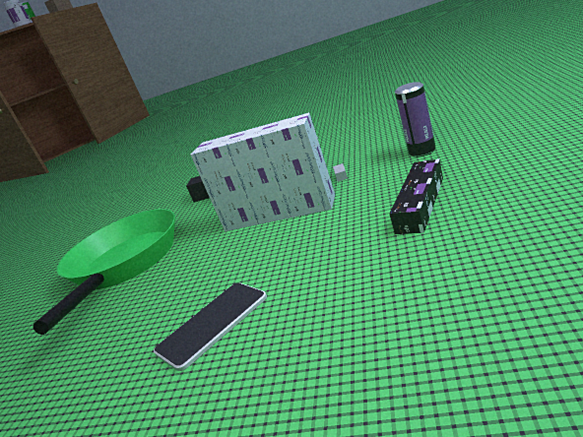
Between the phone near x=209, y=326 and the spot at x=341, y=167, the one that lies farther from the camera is the spot at x=341, y=167.
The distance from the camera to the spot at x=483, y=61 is 135.8 centimetres.
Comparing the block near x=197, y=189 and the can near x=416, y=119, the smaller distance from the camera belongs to the can.
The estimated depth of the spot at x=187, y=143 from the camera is 168.3 centimetres.
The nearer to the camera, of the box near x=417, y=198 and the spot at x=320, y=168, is the box near x=417, y=198.
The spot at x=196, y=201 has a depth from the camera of 108.8 centimetres.
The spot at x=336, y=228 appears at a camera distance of 75.3 centimetres.
